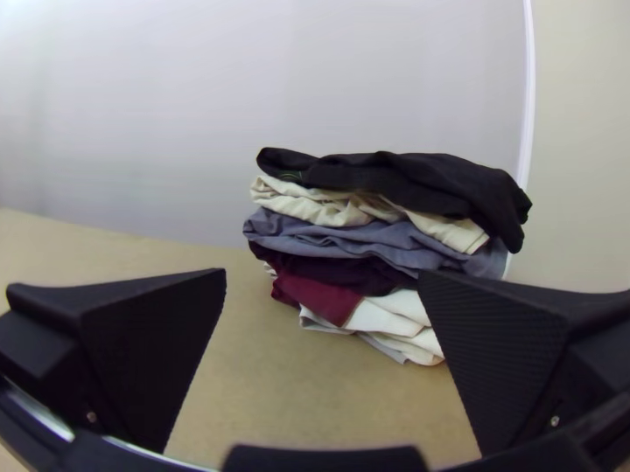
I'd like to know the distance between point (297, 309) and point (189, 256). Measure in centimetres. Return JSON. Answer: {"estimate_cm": 24.3}
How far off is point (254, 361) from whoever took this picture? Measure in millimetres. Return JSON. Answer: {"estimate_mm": 281}
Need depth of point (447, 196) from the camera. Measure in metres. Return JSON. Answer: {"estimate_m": 0.253}
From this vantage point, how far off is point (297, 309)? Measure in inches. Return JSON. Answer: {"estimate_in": 15.3}
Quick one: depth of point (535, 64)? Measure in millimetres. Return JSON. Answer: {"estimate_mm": 523}
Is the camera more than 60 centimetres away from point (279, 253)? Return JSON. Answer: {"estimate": false}
